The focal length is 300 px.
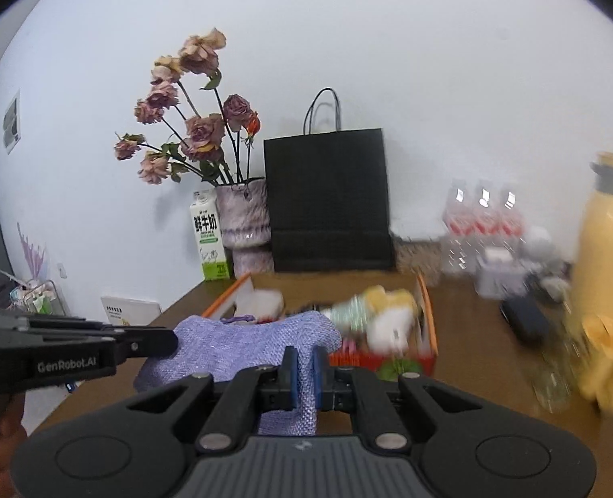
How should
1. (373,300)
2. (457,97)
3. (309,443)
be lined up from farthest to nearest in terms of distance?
(457,97), (373,300), (309,443)

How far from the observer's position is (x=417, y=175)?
622mm

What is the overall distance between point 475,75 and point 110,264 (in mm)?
1377

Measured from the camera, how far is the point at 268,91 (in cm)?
65.5

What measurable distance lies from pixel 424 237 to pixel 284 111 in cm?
42.9

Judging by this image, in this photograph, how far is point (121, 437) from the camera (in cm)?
4.5

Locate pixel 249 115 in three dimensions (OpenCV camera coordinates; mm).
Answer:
(-107, -257, 523)

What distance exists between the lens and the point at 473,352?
0.379 m

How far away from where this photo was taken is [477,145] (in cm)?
55.3

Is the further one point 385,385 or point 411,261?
point 411,261

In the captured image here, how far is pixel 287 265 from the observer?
0.667 metres

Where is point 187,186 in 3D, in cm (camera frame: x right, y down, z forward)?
(-34.7, -18.9, 81.8)

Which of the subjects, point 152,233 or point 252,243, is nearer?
point 252,243

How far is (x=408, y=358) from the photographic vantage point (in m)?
0.304

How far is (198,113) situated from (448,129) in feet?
2.060

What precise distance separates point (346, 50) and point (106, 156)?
0.876 meters

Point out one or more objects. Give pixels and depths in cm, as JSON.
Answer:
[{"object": "box", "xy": [428, 314], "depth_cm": 37.0}, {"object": "cloth", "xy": [243, 346], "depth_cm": 16.4}]

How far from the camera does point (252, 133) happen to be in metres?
0.484
